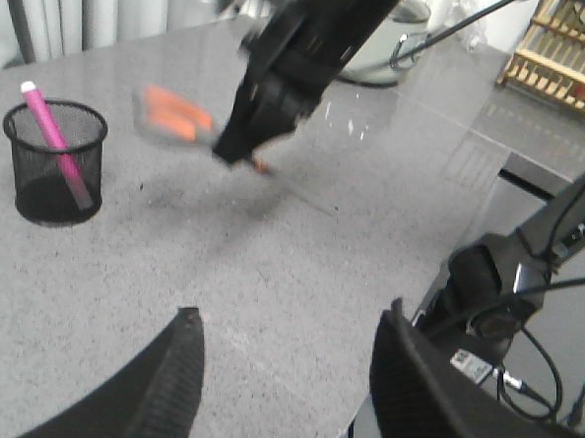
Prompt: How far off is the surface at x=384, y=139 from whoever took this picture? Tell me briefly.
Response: Depth: 809 millimetres.

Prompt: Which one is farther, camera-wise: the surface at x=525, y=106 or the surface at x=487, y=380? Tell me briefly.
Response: The more distant is the surface at x=525, y=106.

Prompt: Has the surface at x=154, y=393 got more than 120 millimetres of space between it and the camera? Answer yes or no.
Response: No.

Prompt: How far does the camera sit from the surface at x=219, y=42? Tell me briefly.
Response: Around 923 millimetres.

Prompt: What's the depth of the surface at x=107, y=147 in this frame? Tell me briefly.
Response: It's 613 millimetres away.

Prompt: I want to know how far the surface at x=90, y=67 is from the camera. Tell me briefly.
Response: About 740 millimetres from the camera.

